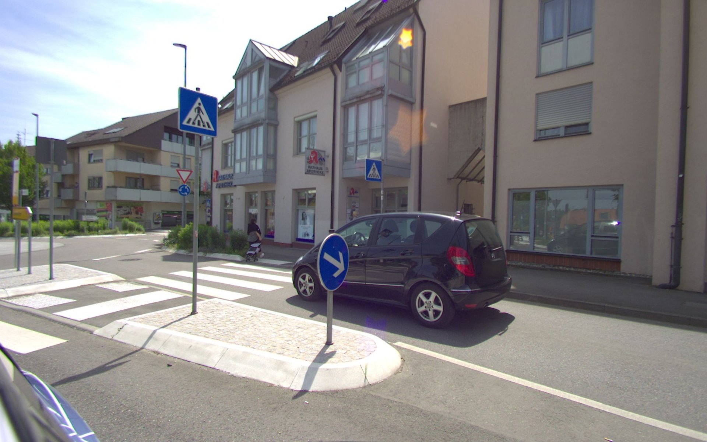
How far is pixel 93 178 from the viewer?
131 ft

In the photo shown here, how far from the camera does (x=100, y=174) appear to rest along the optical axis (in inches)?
1550

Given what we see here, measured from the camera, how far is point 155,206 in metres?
41.8

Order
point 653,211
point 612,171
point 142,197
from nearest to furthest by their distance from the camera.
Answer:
point 653,211
point 612,171
point 142,197

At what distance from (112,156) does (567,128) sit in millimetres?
41592

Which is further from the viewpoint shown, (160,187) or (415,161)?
(160,187)

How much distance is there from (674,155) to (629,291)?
285 cm

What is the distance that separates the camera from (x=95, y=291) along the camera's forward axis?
7806 millimetres

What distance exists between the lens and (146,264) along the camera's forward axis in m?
12.9

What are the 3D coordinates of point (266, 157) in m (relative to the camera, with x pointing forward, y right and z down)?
(18.03, -3.99, -3.00)

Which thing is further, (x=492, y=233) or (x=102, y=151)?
(x=102, y=151)

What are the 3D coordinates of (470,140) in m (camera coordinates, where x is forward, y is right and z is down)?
(14.89, 4.96, -3.13)

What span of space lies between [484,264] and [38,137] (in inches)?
387

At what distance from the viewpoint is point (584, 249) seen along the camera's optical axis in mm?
10006

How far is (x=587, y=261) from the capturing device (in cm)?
991

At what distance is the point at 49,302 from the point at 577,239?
40.4 ft

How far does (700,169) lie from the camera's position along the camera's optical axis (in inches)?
275

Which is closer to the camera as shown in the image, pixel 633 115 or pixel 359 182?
pixel 633 115

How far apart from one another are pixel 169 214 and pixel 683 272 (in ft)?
150

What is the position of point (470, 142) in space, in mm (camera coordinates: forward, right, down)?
(14885, 4972, -3032)

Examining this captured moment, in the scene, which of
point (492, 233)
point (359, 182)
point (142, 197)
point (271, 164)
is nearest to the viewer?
point (492, 233)

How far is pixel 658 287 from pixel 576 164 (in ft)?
12.8

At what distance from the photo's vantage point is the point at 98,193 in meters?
39.5
